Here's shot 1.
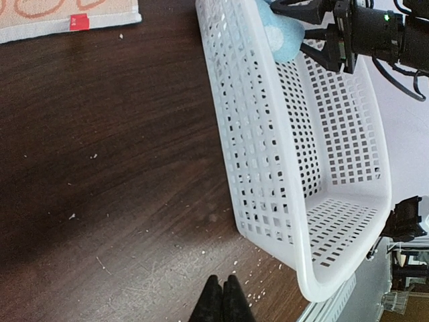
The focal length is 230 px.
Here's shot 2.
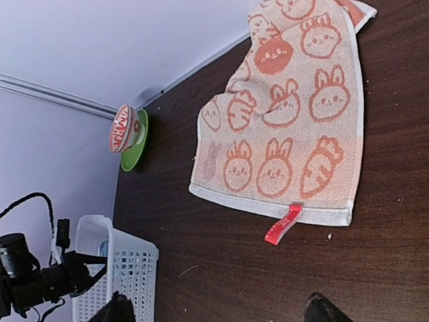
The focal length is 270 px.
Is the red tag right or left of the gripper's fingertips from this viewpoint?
right
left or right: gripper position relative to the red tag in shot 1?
right
